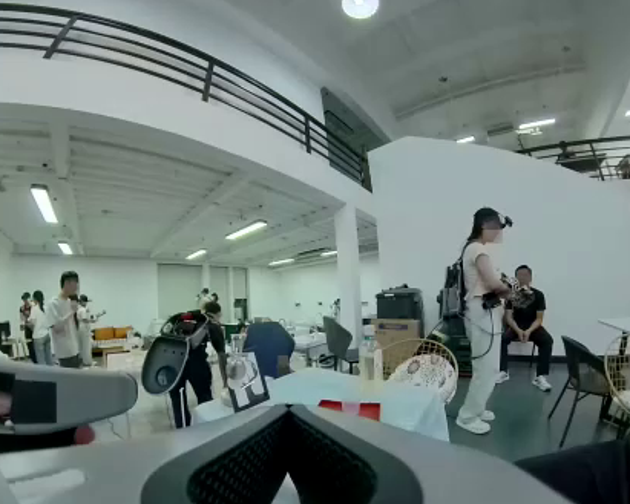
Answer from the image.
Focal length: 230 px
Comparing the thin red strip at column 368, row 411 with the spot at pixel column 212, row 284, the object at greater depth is the spot at pixel column 212, row 284.
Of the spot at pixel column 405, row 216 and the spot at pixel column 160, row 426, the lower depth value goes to the spot at pixel column 160, row 426.
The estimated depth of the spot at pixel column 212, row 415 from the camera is 0.56 metres.
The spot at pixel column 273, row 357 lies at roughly 1.52 metres from the camera.
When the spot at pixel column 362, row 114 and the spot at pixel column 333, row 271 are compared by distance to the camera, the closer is the spot at pixel column 362, row 114.
